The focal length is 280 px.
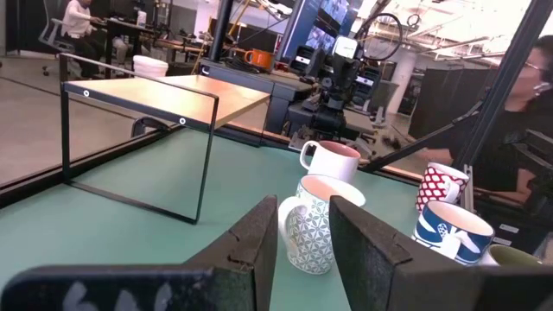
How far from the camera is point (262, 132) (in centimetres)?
82.4

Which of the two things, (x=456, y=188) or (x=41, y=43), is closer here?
(x=456, y=188)

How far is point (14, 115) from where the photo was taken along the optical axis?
2485 millimetres

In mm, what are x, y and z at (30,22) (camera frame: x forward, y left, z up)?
(3752, 3357, 1844)

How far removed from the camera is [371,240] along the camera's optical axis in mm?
69

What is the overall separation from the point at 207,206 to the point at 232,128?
1.316 ft

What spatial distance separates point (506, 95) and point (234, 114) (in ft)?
2.163

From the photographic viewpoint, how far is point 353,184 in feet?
2.183

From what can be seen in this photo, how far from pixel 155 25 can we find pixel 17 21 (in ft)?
5.878

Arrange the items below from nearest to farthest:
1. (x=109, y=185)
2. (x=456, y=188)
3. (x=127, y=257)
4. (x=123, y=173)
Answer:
(x=127, y=257), (x=109, y=185), (x=123, y=173), (x=456, y=188)

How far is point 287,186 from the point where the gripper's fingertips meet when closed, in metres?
0.464

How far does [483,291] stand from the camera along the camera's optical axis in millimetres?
36

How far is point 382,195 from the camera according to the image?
25.25 inches

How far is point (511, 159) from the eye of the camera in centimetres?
80.0

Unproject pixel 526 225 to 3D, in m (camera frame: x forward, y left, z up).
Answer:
(0.731, -0.654, -0.178)

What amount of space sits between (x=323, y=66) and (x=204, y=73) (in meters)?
0.679

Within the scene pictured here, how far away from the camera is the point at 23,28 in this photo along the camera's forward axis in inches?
148.50

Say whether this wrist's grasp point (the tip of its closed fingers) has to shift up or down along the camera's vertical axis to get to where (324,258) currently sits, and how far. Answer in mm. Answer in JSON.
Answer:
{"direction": "down", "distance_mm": 106}

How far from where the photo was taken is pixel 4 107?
2591 mm

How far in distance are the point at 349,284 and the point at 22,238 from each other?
0.362m

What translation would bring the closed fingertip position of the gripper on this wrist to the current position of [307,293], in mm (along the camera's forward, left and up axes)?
(210, -22, -136)

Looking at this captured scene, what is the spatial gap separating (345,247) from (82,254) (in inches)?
12.44

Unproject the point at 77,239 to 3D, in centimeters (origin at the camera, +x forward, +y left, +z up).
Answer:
(30.9, 22.5, -9.1)

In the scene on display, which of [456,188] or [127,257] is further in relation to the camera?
[456,188]

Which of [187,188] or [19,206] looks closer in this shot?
[19,206]

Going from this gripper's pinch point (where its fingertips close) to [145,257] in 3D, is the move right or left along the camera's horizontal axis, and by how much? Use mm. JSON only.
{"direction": "left", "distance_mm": 159}

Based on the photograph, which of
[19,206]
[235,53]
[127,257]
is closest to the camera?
[127,257]
